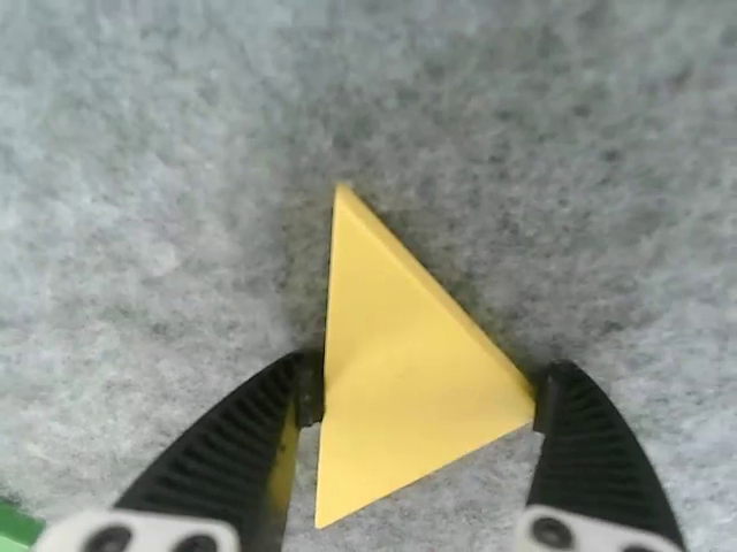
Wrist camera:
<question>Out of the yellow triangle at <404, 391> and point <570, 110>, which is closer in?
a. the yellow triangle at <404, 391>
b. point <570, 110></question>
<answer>b</answer>
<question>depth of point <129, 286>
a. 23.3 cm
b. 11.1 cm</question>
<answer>b</answer>
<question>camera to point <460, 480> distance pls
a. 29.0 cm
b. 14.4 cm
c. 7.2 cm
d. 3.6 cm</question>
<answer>b</answer>
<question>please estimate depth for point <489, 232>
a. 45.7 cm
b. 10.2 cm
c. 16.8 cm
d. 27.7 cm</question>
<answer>b</answer>
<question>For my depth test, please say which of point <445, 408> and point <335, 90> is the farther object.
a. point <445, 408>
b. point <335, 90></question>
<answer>a</answer>
